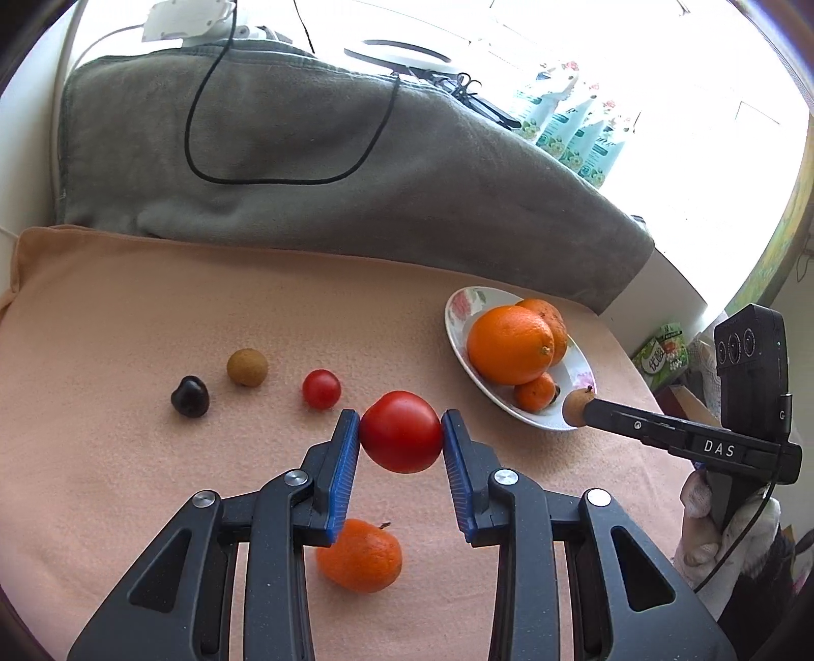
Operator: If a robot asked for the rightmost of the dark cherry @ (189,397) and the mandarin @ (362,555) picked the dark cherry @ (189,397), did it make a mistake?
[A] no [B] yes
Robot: [B]
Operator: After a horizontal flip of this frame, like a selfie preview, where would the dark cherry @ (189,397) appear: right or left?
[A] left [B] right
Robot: [B]
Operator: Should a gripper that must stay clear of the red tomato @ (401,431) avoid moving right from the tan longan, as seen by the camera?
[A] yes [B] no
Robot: [A]
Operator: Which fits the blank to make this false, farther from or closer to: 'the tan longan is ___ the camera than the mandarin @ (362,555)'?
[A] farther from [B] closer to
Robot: [B]
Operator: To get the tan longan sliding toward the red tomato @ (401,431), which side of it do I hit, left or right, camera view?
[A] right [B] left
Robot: [B]
